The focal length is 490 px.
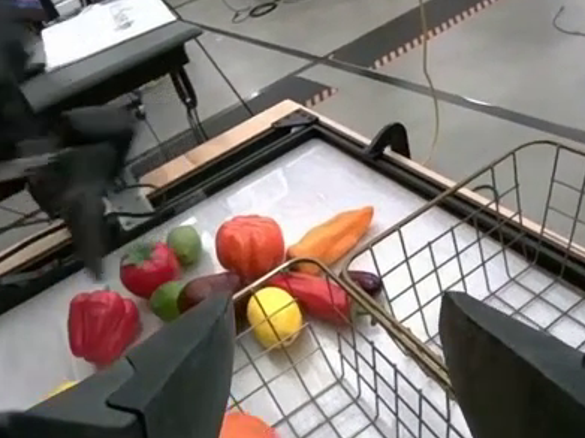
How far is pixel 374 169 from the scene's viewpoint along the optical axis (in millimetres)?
687

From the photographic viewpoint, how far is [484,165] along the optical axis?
2.024 metres

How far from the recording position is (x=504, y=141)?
2103 millimetres

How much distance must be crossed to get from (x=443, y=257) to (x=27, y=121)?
1.322 ft

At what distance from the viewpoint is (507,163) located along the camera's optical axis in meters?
1.975

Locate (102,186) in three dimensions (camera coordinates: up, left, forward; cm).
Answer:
(2.0, 11.7, 30.3)

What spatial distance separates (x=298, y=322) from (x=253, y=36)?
4215 millimetres

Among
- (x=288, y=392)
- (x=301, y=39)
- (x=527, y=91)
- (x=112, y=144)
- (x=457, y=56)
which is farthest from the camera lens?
(x=301, y=39)

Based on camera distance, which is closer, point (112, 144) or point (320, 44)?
point (112, 144)

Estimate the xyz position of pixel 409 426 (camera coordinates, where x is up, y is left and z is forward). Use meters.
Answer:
(-0.167, -0.094, 0.389)

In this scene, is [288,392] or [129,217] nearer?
[288,392]

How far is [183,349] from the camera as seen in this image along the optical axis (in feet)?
0.253

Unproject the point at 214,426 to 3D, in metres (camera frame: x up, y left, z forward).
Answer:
(-0.038, 0.014, 0.089)

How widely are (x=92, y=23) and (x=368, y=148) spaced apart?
91.3 cm

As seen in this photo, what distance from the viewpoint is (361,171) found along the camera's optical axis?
69.7 cm

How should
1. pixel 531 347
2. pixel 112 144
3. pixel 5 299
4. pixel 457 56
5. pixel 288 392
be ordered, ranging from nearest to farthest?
pixel 531 347
pixel 112 144
pixel 288 392
pixel 5 299
pixel 457 56

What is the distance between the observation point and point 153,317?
0.579 meters

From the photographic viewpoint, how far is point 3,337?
0.634 meters

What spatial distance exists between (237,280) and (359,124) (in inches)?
85.05

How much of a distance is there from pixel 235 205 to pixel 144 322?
22.1 centimetres

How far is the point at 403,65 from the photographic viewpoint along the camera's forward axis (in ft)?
9.661

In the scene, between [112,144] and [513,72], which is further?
[513,72]

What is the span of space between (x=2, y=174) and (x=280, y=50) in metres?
3.778
